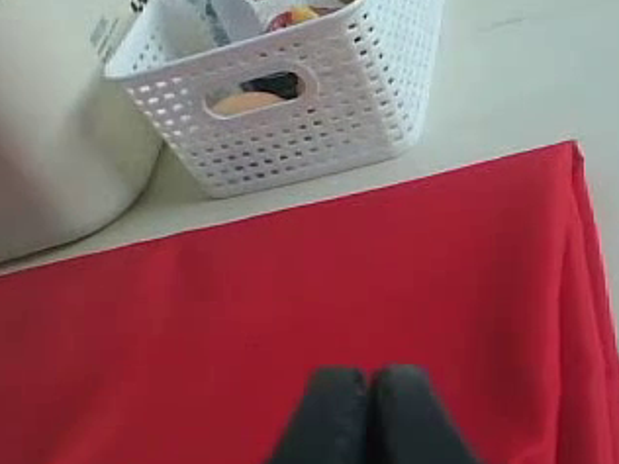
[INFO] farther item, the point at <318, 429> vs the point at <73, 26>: The point at <73, 26>.
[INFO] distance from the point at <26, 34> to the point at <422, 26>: 20.5 cm.
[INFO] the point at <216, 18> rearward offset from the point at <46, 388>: 7.0 cm.
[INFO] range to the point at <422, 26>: 51.9 cm.
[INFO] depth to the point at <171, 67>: 46.1 cm.
